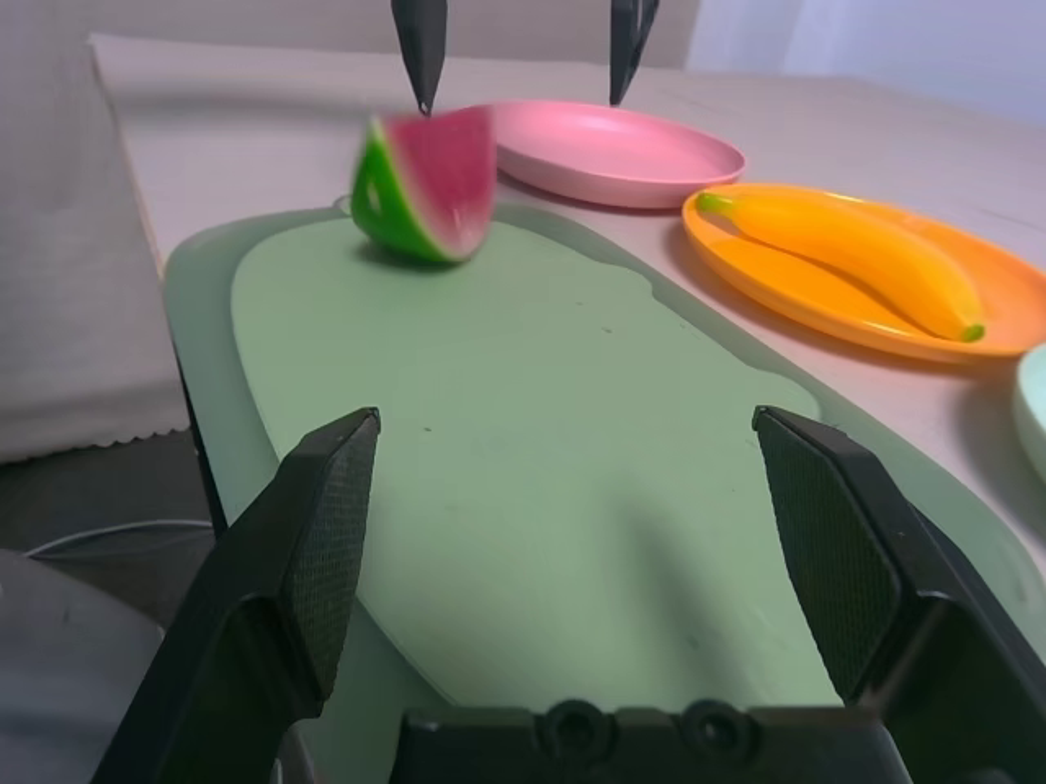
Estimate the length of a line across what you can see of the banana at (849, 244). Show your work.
True size ≈ 12.4 cm
Opposite edges: (757, 196), (983, 315)
Size in pixels = √((983 - 757)² + (315 - 196)²) = 255 px
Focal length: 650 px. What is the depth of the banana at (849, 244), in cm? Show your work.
Depth = focal length · true size / size in pixels = 650 · 12.4 / 255 = 31.6 cm
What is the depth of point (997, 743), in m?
0.068
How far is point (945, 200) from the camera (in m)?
0.485
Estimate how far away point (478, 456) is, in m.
0.191
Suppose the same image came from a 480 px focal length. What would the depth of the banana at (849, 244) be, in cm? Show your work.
Depth = focal length · true size / size in pixels = 480 · 12.4 / 255 = 23.3 cm
